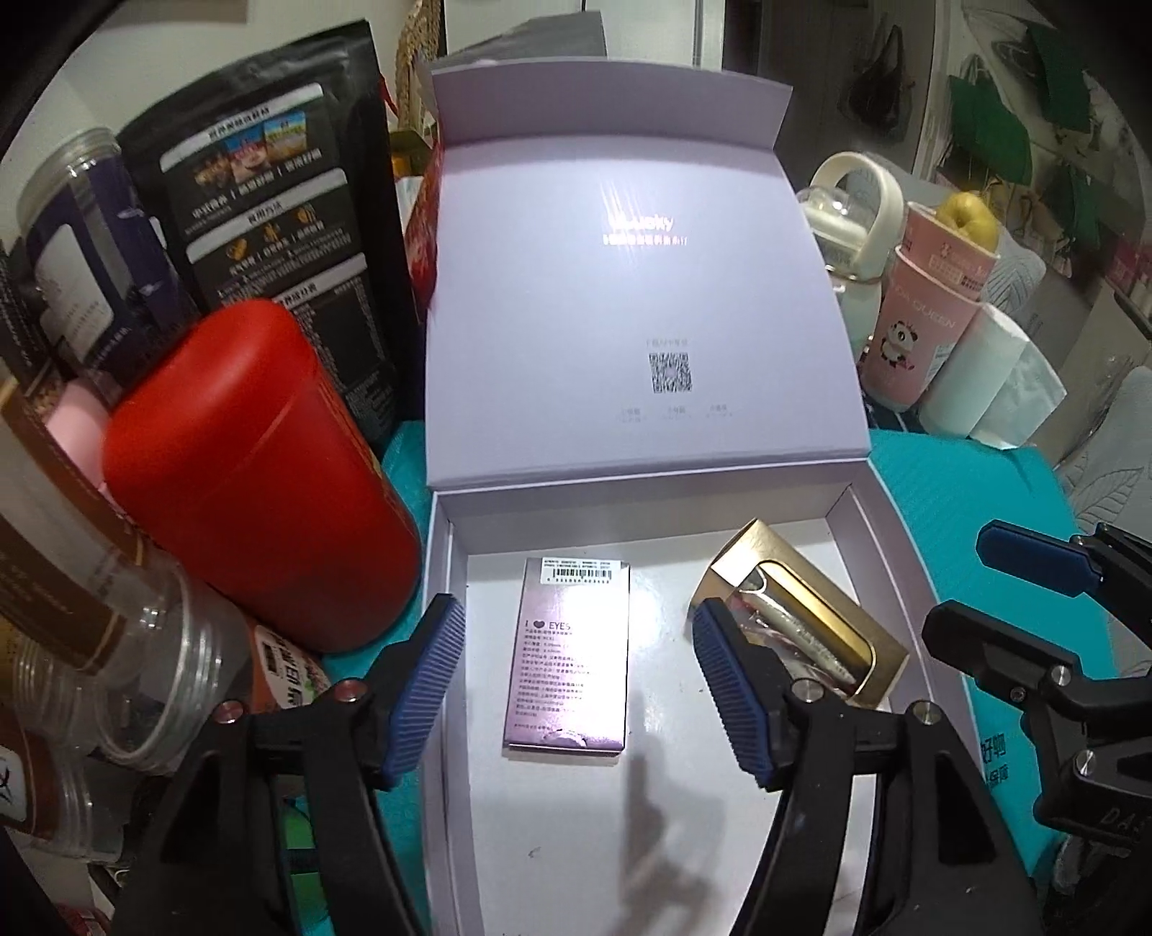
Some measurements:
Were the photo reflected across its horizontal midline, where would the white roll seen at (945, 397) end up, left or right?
Right.

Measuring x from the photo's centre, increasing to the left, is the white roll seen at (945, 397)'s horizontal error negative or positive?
Negative.

